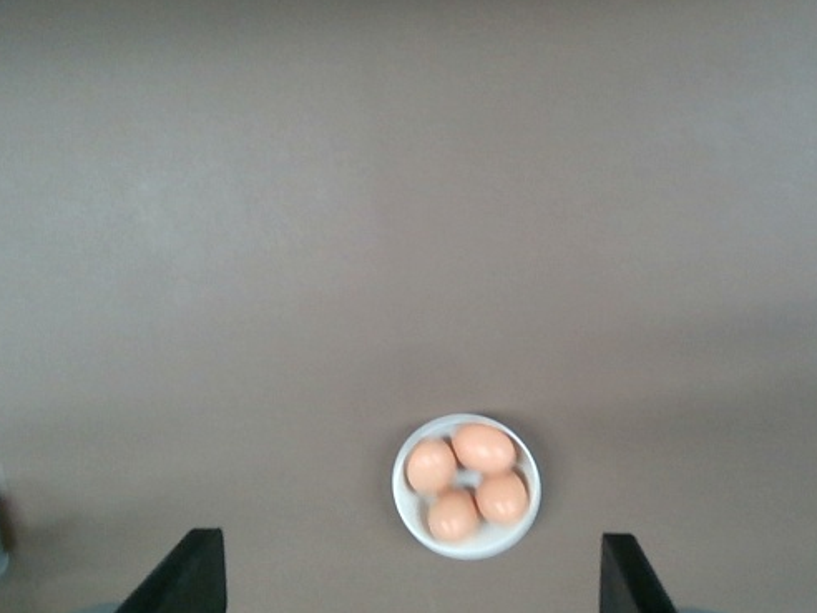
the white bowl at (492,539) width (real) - 12.3 centimeters
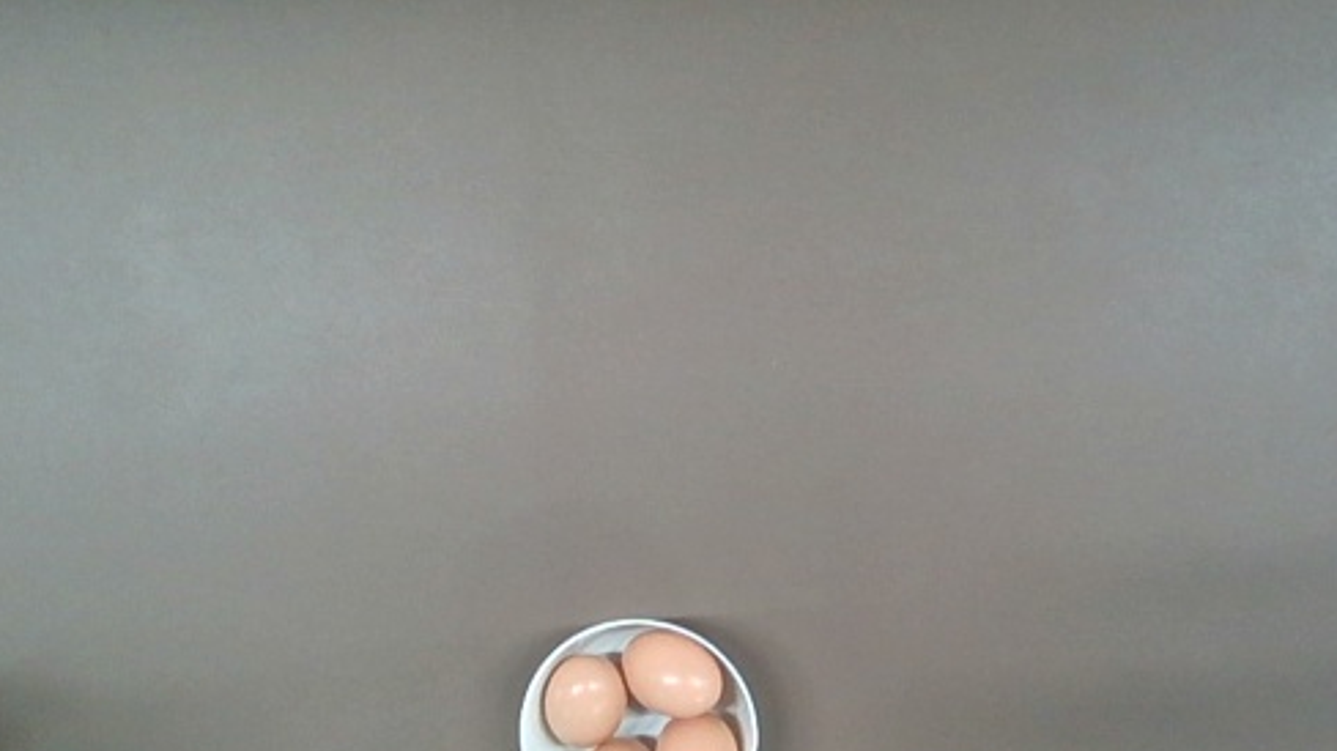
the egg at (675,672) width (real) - 4.7 centimeters
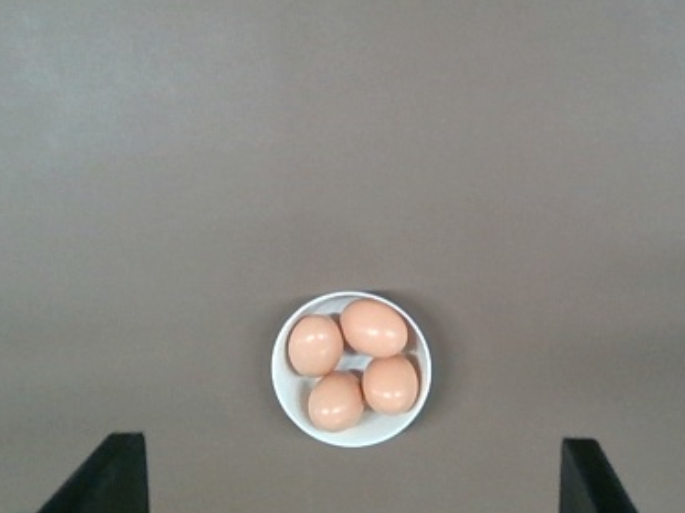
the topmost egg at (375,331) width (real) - 4.8 centimeters
